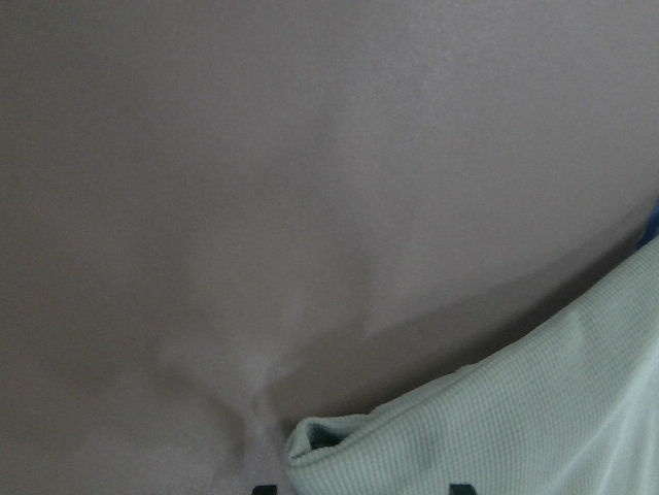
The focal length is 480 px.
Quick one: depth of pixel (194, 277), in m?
0.143 metres.
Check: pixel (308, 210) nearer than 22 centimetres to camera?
Yes.
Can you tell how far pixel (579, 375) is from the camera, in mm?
196 millimetres.
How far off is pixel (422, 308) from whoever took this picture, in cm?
17.4 centimetres.
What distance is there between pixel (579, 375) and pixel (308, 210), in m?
0.134 metres.
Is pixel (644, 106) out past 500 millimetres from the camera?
No.
